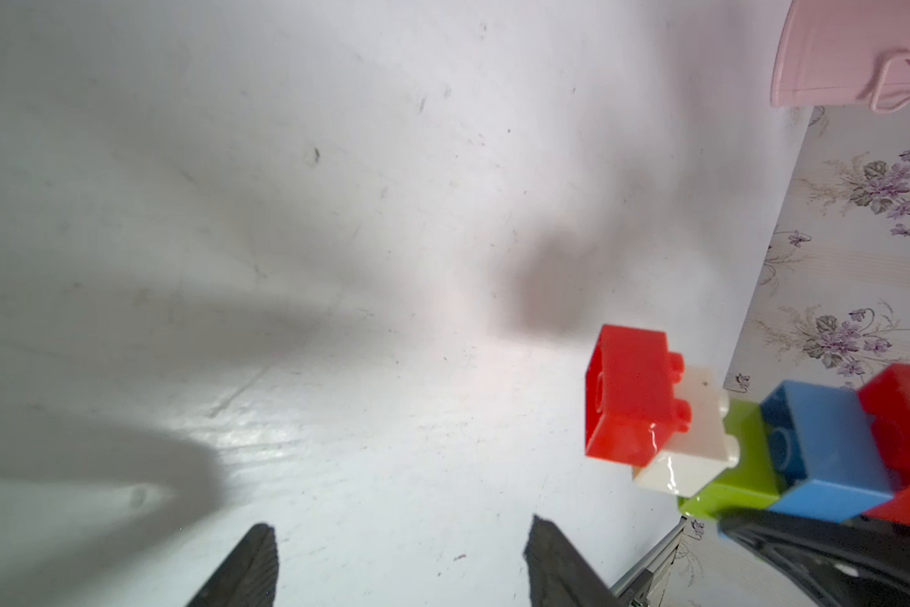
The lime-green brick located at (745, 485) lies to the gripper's right.
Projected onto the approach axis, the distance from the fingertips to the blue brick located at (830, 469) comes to 1.1 inches.
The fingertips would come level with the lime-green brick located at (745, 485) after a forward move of 1.4 inches.
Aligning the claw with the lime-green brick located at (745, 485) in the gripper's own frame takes 4.3 inches to the right and 1.0 inches down.
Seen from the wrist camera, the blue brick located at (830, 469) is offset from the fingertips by 4.9 inches to the right.
